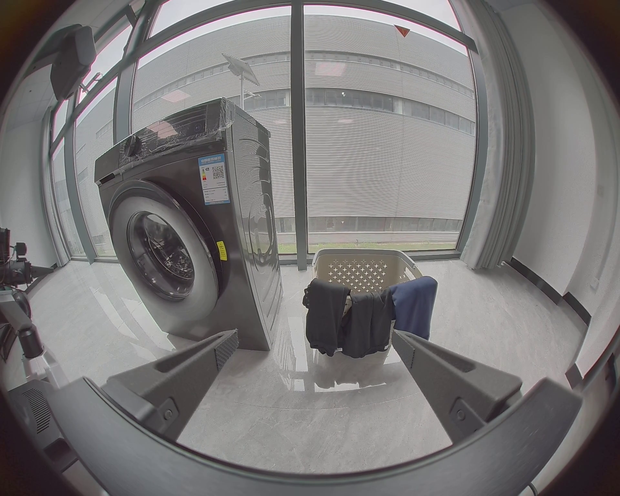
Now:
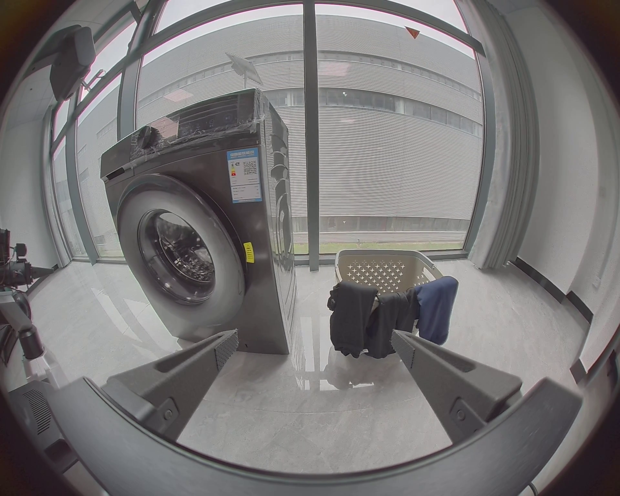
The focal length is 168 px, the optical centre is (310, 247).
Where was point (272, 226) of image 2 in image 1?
[242, 226]
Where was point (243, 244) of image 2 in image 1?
[216, 243]
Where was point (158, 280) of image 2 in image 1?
[145, 275]
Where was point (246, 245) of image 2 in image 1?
[219, 244]
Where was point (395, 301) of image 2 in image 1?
[368, 300]
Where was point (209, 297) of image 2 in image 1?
[189, 293]
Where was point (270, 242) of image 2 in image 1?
[241, 241]
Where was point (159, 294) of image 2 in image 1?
[148, 291]
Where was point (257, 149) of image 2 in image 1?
[224, 154]
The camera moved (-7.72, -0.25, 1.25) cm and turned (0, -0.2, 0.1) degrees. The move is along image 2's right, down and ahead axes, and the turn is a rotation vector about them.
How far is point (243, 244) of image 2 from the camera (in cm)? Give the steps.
In image 1: (216, 243)
Lens distortion: too large to triangulate
Estimated depth ≈ 37.8 cm
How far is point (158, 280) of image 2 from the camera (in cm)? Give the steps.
In image 1: (145, 275)
Lens distortion: too large to triangulate
Estimated depth ≈ 43.5 cm
